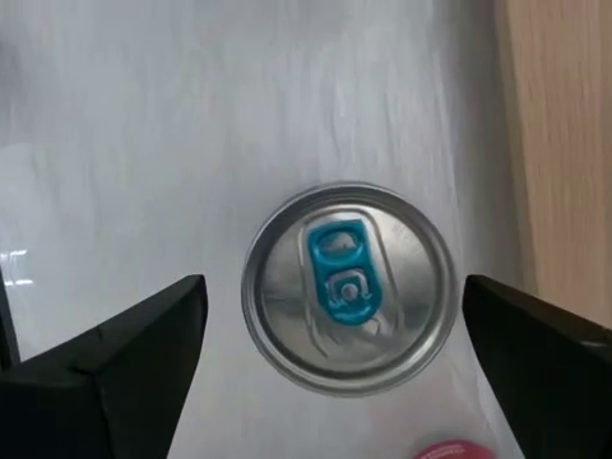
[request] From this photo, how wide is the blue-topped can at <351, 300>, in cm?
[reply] The real-world width of the blue-topped can at <351, 300> is close to 5.3 centimetres.
